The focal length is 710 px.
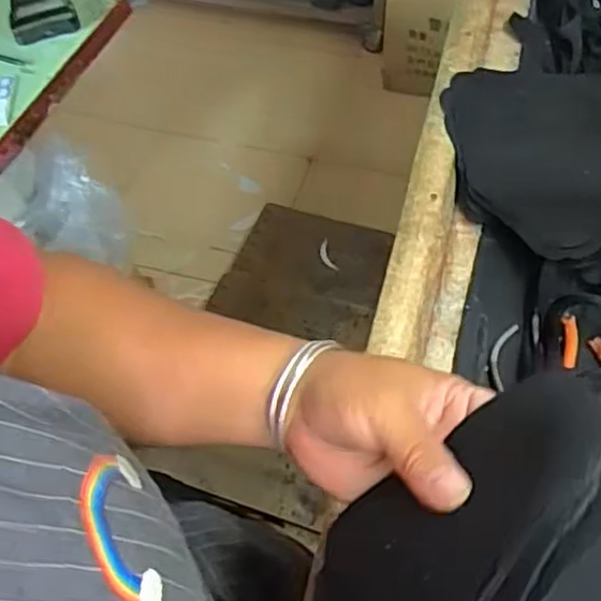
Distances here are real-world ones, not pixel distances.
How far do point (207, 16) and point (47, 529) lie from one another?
7.115 feet

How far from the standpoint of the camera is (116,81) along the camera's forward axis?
1.977 m

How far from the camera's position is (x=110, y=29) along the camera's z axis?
1.202m

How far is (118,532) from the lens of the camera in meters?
0.267

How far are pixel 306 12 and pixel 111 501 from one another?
2155 mm

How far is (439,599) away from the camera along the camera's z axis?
0.904 feet

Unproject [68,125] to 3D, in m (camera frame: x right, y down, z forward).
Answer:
(-0.591, -0.448, 1.821)

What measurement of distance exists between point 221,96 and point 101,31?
0.891m

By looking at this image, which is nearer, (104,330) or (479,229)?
(104,330)

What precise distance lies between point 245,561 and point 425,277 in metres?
0.277

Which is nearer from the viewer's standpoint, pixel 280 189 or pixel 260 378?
pixel 260 378

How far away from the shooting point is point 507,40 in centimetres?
76.5

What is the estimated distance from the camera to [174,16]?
6.999 ft

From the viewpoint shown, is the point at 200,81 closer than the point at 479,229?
No

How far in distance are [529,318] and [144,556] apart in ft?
1.336

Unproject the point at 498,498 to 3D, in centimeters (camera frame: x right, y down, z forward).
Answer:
(8.1, 8.1, 28.9)

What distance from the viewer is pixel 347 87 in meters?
2.159

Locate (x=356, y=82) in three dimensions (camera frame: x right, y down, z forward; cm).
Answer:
(17.5, -68.0, 217.3)

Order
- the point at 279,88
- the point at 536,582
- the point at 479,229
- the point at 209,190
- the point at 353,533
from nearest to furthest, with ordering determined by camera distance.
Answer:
the point at 536,582 < the point at 353,533 < the point at 479,229 < the point at 209,190 < the point at 279,88

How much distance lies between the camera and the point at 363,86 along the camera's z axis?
2.173m

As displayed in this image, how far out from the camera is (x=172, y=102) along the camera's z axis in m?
2.020

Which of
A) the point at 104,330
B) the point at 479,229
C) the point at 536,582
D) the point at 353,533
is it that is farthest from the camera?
the point at 479,229

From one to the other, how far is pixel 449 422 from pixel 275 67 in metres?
1.957
